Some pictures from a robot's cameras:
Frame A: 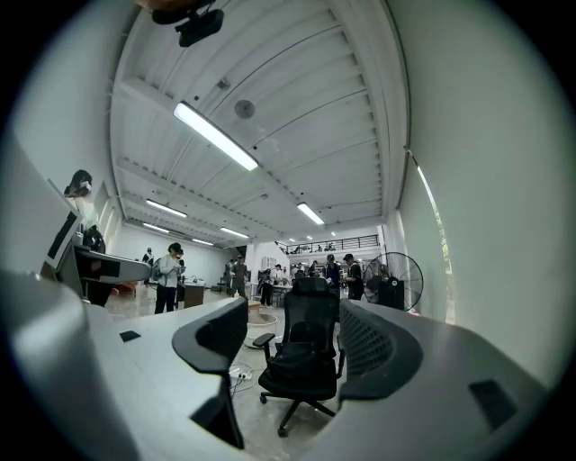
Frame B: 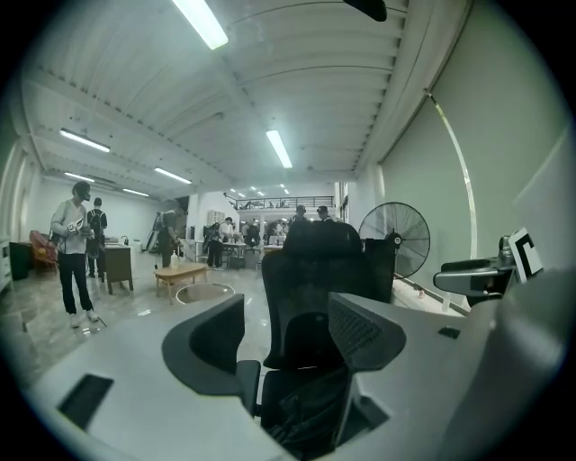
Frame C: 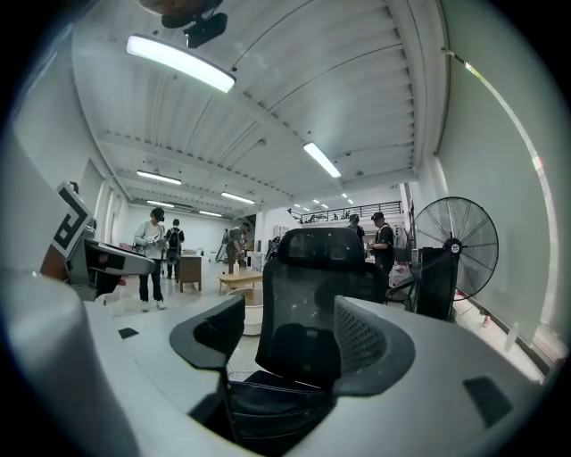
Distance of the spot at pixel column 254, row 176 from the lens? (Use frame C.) 357 cm or so.
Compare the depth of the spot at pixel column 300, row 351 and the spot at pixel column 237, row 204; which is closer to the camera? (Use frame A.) Going with the spot at pixel column 300, row 351.
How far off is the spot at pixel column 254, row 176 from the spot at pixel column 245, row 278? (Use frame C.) About 267 cm, straight-line.
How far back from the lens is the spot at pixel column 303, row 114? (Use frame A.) Depth: 137 cm.
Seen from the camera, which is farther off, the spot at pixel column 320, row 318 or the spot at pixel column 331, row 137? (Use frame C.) My answer is the spot at pixel column 331, row 137.
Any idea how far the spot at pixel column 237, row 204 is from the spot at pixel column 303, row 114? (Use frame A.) It comes to 289 cm.
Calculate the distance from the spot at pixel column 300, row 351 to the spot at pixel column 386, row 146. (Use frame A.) Around 253 cm.
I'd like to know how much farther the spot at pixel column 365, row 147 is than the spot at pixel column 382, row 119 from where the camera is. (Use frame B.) by 93 cm
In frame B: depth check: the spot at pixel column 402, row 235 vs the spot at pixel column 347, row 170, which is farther The spot at pixel column 347, row 170 is further.
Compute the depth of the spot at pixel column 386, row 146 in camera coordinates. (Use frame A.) About 152 cm from the camera.
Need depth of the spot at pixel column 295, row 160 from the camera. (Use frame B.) Looks like 323 cm.
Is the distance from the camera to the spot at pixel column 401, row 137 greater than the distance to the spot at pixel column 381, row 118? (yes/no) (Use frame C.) Yes
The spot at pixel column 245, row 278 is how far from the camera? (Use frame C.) It's 248 cm away.
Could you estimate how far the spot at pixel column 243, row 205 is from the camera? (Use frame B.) Roughly 496 cm from the viewpoint.
